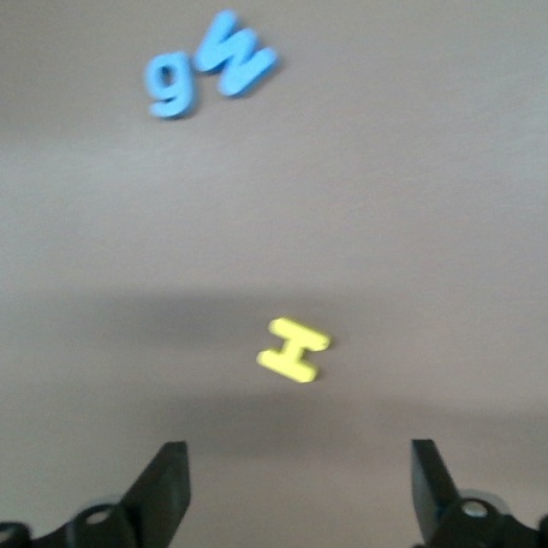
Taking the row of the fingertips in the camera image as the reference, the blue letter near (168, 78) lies above it.
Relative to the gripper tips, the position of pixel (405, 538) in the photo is lower.
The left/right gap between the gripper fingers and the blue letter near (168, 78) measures 8 centimeters left.
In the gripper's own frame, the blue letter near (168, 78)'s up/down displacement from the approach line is 16 centimeters up.
